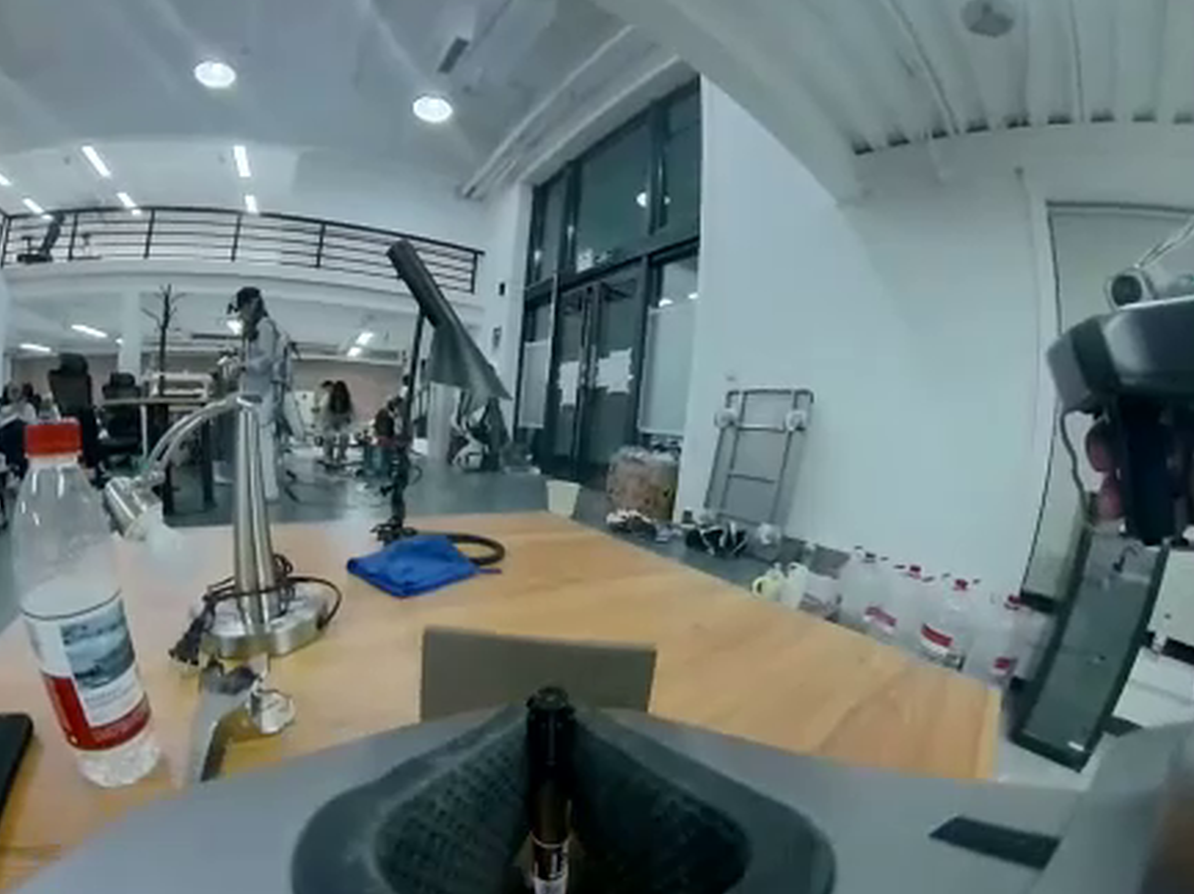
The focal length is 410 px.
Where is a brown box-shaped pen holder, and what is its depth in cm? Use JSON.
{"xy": [481, 669], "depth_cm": 13.8}
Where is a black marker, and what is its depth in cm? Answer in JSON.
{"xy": [550, 809], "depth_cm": 9.5}
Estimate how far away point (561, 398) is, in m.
4.994
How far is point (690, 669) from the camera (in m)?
0.416
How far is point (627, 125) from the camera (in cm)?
364.5
